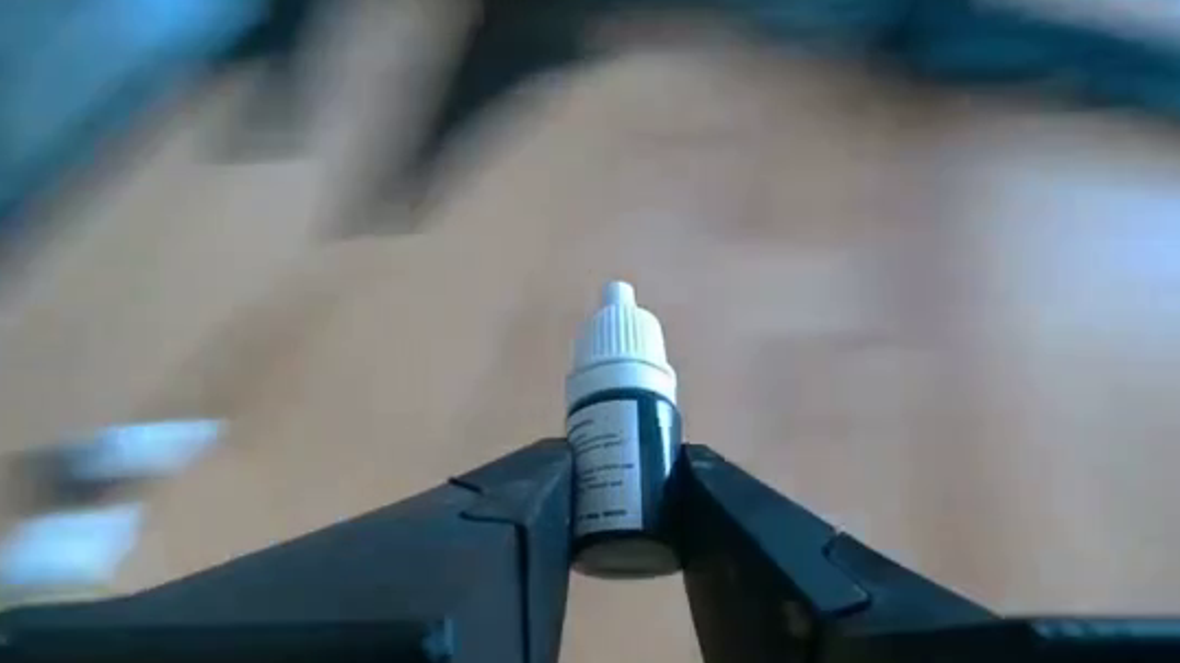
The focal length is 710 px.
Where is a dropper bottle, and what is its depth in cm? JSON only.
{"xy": [620, 388], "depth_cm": 10.7}
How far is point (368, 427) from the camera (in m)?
0.249
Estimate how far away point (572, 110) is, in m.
0.351
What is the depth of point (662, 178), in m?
0.323
